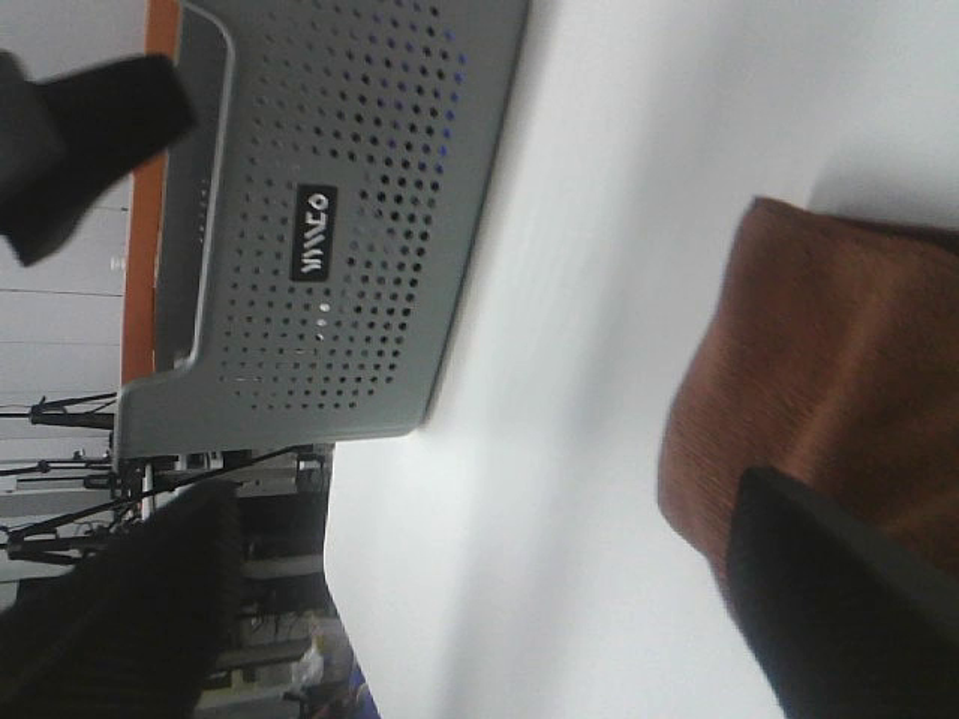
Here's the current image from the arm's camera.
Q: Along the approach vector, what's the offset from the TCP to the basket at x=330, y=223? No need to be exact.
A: 27 cm
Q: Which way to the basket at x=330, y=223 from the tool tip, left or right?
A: left
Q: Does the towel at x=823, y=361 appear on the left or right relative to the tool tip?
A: right
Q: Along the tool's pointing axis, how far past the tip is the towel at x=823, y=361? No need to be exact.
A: 6 cm
